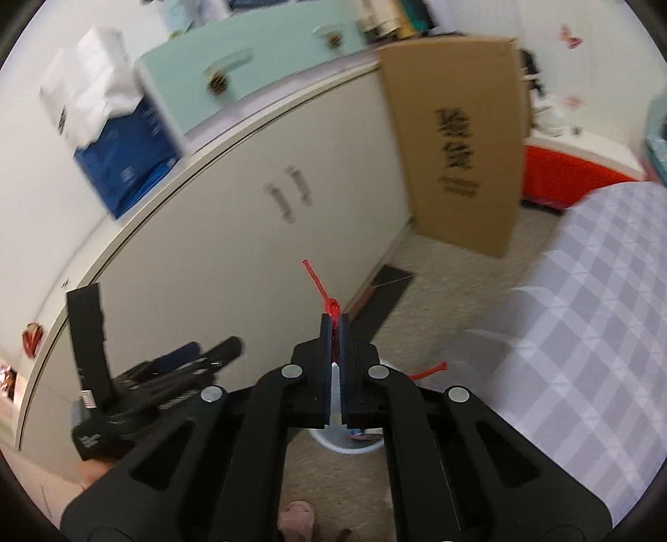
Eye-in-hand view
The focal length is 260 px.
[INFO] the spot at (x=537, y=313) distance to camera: 12 centimetres.
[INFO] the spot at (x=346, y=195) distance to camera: 76 centimetres.
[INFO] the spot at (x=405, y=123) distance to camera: 77 centimetres.
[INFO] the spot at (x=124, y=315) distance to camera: 37 centimetres.
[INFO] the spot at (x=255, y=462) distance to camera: 4 centimetres.
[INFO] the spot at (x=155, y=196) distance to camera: 37 centimetres.
